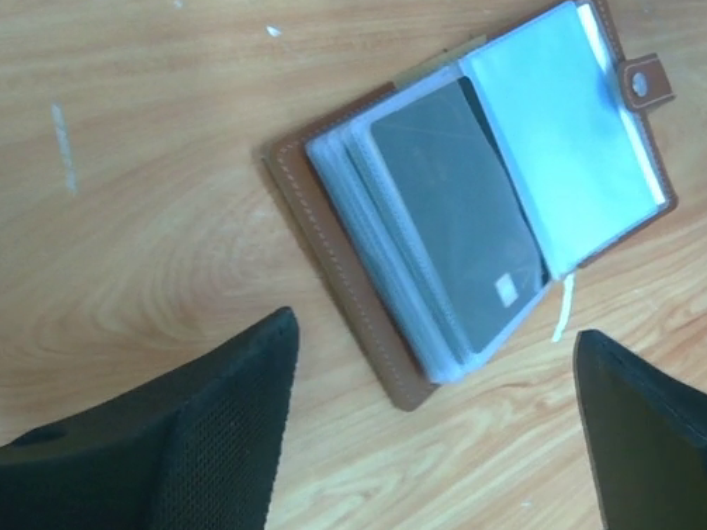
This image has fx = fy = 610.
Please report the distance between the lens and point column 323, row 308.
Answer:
I'd estimate 0.204m.
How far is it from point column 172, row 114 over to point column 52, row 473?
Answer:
Close to 0.137m.
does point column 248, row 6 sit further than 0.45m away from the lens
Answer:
no
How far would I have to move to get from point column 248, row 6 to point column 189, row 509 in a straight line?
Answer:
Approximately 0.153m.
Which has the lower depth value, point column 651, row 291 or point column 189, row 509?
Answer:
The nearer one is point column 189, row 509.
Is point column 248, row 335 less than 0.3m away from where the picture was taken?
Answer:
yes
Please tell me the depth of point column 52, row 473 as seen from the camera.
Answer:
The depth is 0.063m.
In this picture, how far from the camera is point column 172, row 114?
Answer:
It's roughly 0.182m from the lens.
